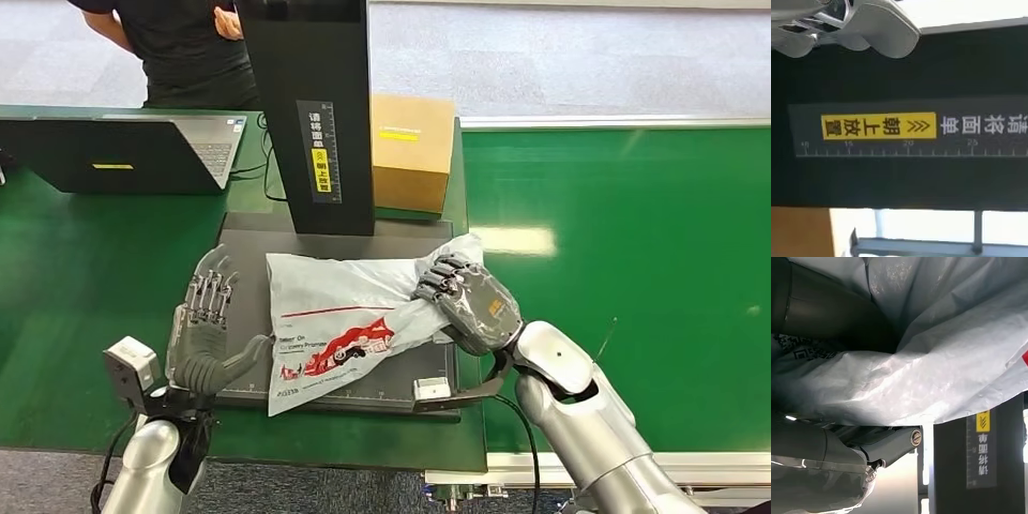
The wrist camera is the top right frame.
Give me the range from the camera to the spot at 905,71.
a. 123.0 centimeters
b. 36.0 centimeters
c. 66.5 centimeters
b

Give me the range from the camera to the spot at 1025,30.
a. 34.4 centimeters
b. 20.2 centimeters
a

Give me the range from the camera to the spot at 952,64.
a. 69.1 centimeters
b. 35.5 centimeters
b

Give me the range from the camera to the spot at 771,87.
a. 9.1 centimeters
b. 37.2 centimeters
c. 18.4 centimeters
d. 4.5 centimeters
b

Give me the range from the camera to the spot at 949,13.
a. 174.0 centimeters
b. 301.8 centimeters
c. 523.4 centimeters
b

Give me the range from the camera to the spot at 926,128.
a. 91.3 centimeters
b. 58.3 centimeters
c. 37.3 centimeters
c

